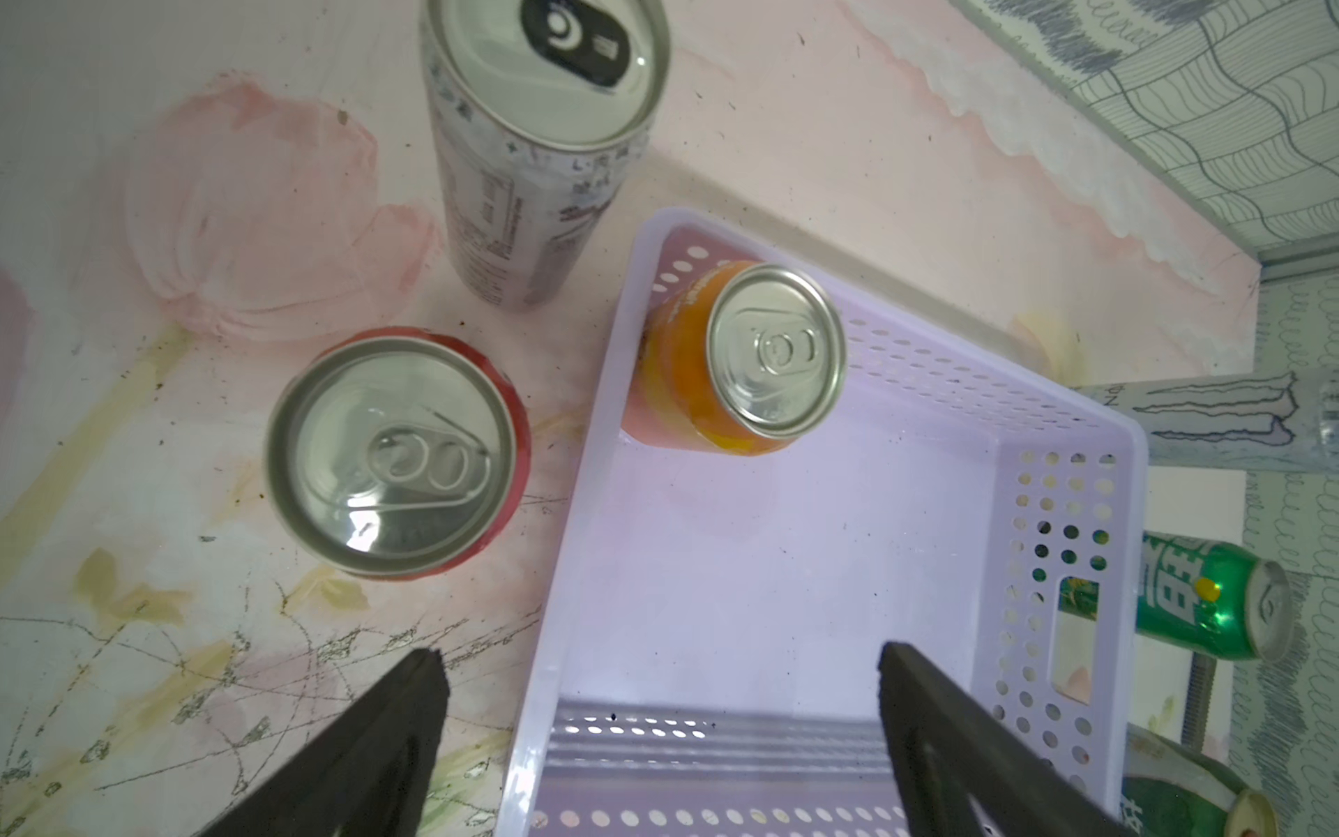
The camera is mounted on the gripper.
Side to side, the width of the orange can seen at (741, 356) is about 7.4 centimetres.
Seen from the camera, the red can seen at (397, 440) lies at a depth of 11.7 centimetres.
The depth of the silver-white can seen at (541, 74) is 10.4 centimetres.
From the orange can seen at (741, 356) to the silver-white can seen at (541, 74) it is 8.8 centimetres.
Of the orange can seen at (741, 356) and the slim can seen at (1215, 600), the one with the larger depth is the slim can.
